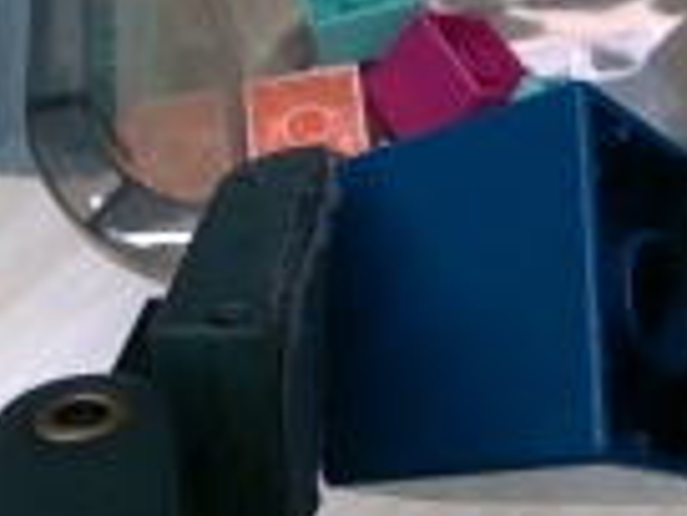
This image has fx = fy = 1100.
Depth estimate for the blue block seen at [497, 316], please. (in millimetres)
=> 92 millimeters
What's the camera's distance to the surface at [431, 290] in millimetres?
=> 97 millimeters
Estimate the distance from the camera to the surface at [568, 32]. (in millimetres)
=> 324 millimeters
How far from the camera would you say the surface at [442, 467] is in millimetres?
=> 92 millimeters
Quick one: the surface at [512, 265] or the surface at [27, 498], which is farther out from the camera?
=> the surface at [512, 265]
